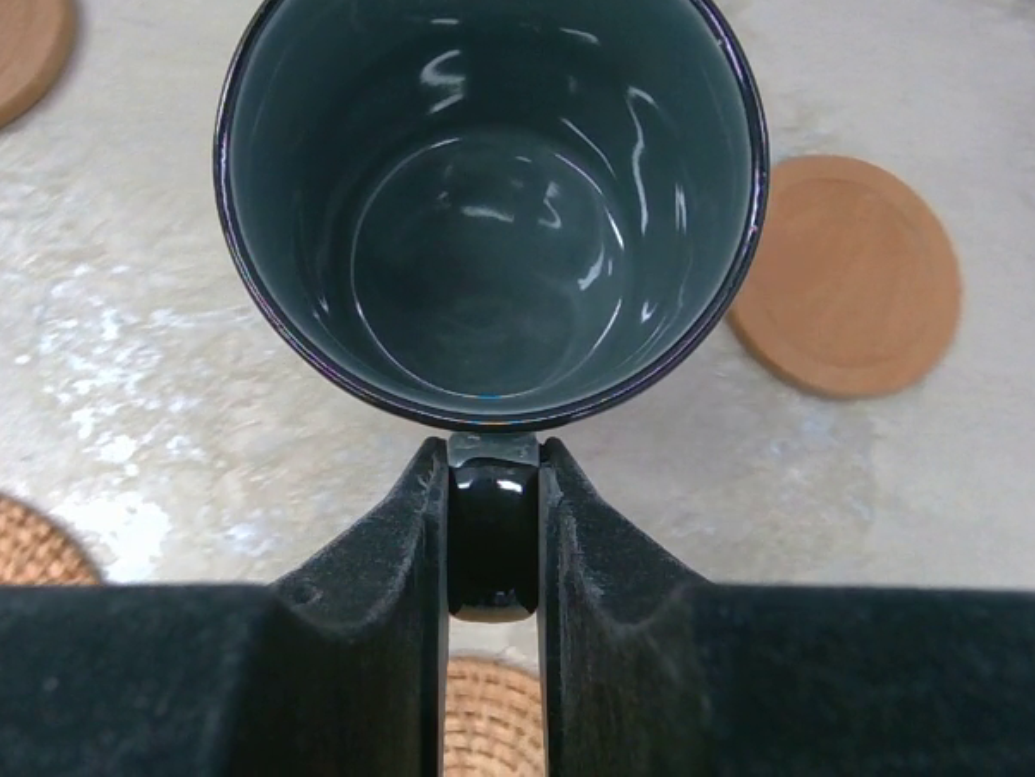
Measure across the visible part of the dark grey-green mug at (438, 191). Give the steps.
Real size ≈ 9.0 cm
Endpoints: (217, 191), (765, 191)
Apparent size = 765 - 217 = 548 px
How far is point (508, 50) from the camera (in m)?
0.155
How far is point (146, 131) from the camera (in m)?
0.251
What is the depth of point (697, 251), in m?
0.141
